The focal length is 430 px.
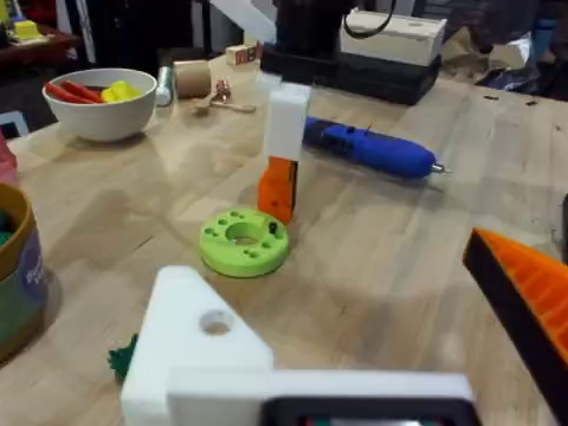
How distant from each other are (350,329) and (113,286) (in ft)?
0.699

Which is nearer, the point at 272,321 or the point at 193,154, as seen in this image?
the point at 272,321

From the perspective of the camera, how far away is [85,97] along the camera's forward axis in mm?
607

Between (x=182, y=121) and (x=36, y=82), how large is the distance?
3.079 metres

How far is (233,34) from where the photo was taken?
254.4 centimetres

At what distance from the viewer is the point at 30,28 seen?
1384 millimetres

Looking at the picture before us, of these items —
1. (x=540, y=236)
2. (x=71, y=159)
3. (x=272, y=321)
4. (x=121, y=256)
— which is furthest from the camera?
(x=71, y=159)

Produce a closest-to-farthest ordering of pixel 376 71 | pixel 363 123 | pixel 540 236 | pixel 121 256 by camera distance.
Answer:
pixel 121 256
pixel 540 236
pixel 363 123
pixel 376 71

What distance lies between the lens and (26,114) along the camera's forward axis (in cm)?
264.4

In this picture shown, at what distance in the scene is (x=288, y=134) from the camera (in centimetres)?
37.6

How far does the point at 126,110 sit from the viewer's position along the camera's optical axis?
556 mm

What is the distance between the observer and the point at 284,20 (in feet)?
1.182

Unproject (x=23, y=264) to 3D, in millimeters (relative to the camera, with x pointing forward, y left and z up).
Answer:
(293, 181, -36)

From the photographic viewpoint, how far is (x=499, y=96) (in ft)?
2.775

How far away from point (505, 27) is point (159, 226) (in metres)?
1.577

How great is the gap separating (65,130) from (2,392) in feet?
1.443

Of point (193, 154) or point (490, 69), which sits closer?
point (193, 154)

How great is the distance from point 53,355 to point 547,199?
0.566 metres

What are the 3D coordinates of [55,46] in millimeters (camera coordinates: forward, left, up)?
(1381, 744, 540)

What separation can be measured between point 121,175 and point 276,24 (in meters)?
0.285

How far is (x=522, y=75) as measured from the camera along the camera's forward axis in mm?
1439

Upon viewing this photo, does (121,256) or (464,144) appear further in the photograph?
(464,144)

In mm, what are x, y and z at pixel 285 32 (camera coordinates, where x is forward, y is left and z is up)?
(365, -1, 152)
